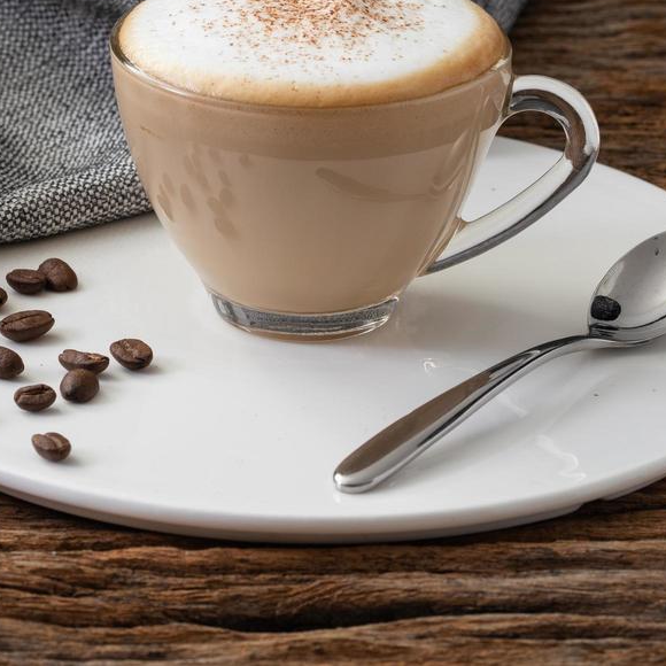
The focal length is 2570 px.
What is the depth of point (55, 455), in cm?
61.7
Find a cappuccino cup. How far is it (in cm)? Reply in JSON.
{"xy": [327, 138], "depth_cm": 63.8}
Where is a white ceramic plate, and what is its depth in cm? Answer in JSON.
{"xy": [337, 395], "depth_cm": 64.8}
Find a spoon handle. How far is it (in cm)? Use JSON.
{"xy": [435, 418], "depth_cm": 61.9}
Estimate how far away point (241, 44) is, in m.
0.66
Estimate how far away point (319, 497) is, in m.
0.60
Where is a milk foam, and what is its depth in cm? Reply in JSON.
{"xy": [311, 37], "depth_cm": 65.9}
